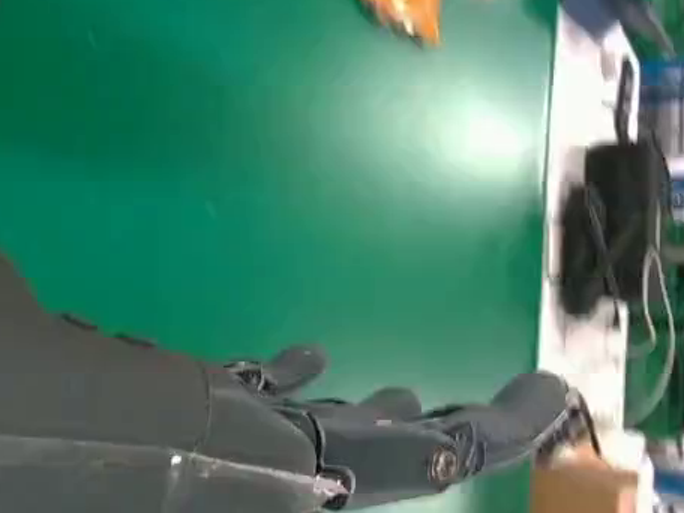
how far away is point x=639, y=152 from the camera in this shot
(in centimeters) Roughly 98.1 cm.
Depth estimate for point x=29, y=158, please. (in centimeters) Depth: 30.0 cm.
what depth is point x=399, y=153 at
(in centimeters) That's 55.9 cm.
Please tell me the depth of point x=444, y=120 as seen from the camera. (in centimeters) Close to 62.9 cm.
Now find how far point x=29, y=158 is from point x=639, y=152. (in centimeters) They're about 92.3 cm apart.
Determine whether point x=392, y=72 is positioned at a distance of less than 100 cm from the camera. yes
